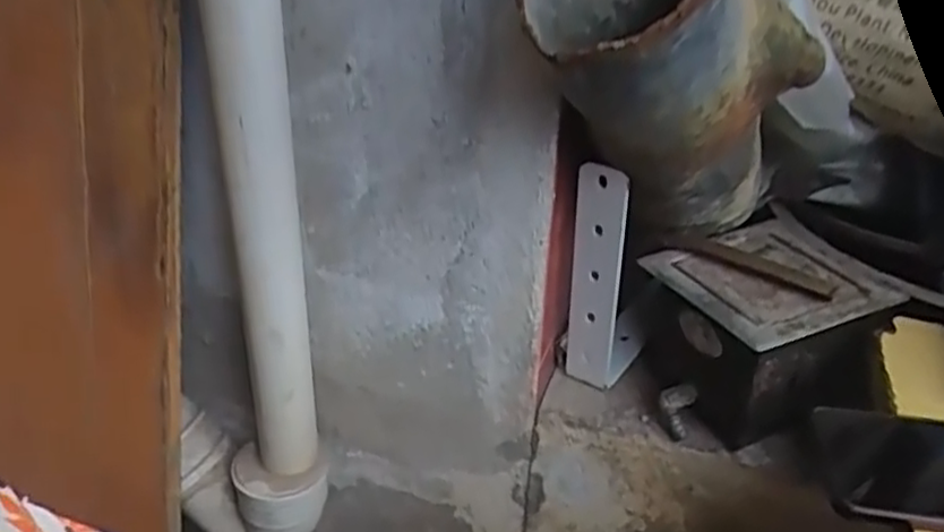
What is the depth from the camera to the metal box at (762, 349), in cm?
59.7
